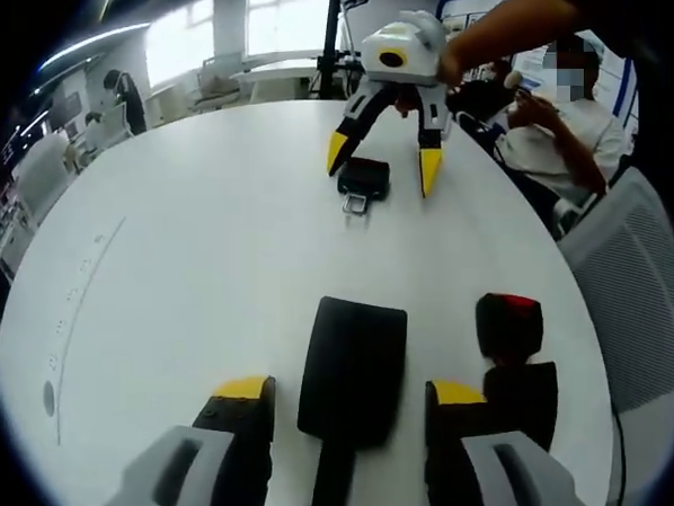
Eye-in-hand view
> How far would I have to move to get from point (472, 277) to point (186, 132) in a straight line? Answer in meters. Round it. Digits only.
0.59
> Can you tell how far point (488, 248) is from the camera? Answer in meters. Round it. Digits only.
0.20
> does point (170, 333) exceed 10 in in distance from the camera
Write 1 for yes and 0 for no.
0
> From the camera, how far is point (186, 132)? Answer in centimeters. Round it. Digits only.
41
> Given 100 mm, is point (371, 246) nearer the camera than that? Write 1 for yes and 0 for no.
0
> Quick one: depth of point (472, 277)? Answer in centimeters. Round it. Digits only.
18
